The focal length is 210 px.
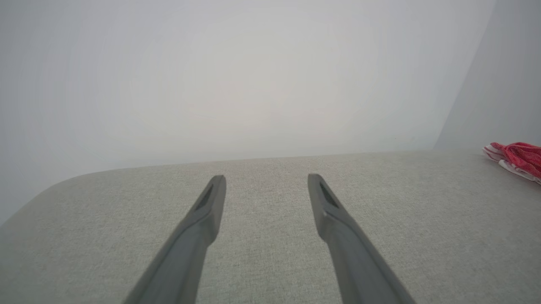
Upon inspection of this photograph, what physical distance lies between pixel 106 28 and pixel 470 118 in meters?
1.015

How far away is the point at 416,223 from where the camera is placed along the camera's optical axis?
0.251 meters

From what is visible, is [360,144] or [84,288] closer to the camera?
[84,288]

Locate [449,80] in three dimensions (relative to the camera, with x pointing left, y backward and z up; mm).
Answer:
(-523, -579, 236)

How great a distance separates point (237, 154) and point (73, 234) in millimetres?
395

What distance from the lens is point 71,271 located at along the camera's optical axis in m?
0.200

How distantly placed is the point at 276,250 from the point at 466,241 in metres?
0.221

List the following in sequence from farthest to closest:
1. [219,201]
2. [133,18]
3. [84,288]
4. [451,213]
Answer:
1. [133,18]
2. [451,213]
3. [84,288]
4. [219,201]

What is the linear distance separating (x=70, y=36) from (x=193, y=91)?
0.834ft

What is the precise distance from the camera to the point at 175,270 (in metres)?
0.061

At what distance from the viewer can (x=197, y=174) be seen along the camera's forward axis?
354 mm

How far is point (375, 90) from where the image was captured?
0.563m

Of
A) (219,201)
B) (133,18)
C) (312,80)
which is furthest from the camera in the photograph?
(312,80)

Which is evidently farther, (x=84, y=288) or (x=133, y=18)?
(x=133, y=18)

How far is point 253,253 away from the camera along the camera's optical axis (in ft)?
0.711

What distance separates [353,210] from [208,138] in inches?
16.42

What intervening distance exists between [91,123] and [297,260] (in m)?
0.573

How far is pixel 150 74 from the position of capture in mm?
455

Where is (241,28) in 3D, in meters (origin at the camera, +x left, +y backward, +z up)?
(0.060, -0.432, 0.282)

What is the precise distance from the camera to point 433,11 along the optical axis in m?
0.467

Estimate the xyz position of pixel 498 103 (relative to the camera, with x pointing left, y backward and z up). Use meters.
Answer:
(-0.741, -0.628, 0.187)

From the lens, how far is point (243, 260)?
0.689ft

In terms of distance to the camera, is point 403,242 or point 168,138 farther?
point 168,138
